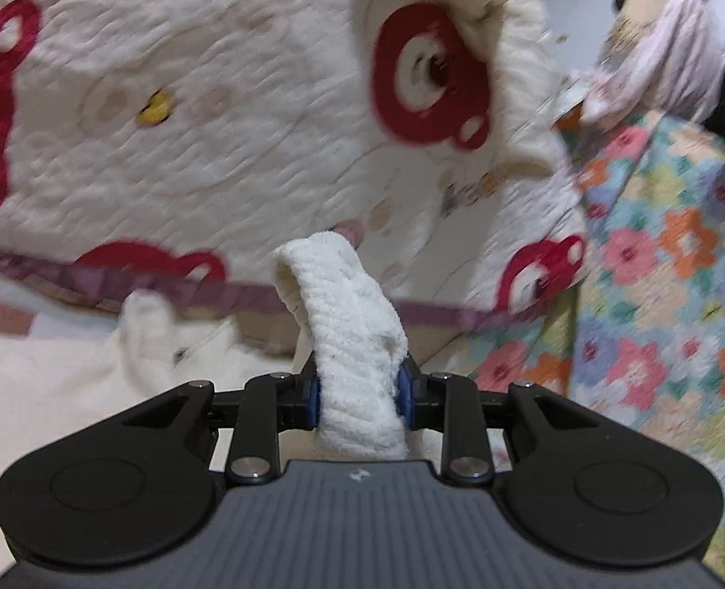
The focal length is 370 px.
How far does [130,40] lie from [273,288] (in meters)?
0.35

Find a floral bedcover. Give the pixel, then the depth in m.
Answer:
(668, 314), 0.650 m

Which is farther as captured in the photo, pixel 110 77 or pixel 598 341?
pixel 598 341

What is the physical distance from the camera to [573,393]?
738mm

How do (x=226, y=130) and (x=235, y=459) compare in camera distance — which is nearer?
(x=235, y=459)

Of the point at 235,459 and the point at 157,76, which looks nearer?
the point at 235,459

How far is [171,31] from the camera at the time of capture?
0.868ft

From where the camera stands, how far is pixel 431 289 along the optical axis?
60.9 centimetres

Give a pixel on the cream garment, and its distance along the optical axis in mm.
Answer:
(52, 378), 256 mm

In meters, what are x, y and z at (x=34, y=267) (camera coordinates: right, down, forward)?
(-0.386, -0.023, 0.314)

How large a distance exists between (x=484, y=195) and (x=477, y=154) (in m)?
0.07

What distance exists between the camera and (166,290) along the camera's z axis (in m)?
0.42

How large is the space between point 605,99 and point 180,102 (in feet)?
3.50

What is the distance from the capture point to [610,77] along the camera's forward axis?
0.78m

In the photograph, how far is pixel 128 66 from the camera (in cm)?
26.3

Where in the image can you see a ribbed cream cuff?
(348,333)

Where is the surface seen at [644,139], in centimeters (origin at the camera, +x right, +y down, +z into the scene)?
(77.6, -40.7, 74.1)

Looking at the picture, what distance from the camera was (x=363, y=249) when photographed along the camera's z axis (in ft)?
1.71

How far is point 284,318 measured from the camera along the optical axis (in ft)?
1.72

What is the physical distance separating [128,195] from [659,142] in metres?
1.19
